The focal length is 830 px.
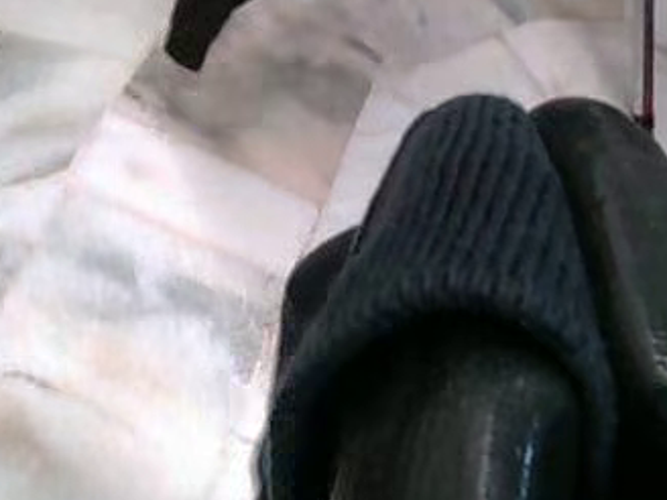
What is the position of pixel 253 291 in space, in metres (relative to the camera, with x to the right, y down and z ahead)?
(-0.084, 0.043, 0.908)

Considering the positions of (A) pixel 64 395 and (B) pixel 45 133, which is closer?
(A) pixel 64 395

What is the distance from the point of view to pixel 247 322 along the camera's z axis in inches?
34.99

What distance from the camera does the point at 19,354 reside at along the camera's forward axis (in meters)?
0.852

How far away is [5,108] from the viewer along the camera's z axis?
102.7cm

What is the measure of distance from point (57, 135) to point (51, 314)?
24.6cm

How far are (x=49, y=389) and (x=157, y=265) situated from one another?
0.542 feet

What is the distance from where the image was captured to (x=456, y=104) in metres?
0.077

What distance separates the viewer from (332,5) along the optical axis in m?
1.198

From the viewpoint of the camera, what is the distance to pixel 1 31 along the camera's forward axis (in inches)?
43.63

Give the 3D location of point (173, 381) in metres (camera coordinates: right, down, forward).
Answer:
(-0.155, 0.127, 0.848)

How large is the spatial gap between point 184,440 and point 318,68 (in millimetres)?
534

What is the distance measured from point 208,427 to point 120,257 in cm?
21.8

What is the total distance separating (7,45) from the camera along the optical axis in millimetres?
1094

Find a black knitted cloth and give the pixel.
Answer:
[456,222]

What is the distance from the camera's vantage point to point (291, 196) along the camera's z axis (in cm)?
98.3
